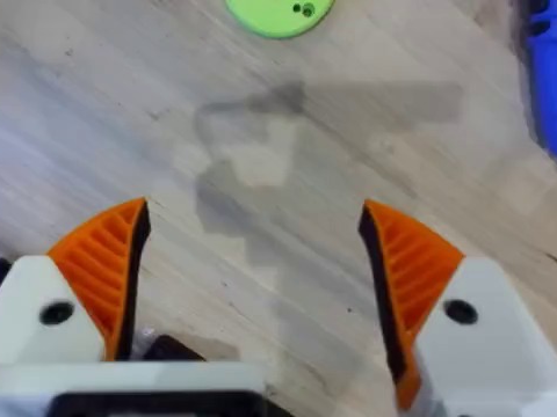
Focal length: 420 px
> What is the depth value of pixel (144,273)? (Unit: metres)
Close to 0.398 metres.
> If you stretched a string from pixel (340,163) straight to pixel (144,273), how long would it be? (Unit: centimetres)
Around 21.0 centimetres.
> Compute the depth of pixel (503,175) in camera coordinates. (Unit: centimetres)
About 39.2 centimetres from the camera.
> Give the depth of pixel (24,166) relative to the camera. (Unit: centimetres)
I'd estimate 37.2 centimetres.
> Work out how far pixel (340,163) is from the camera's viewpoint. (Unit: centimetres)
It's roughly 38.3 centimetres from the lens.
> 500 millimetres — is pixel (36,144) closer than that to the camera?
yes
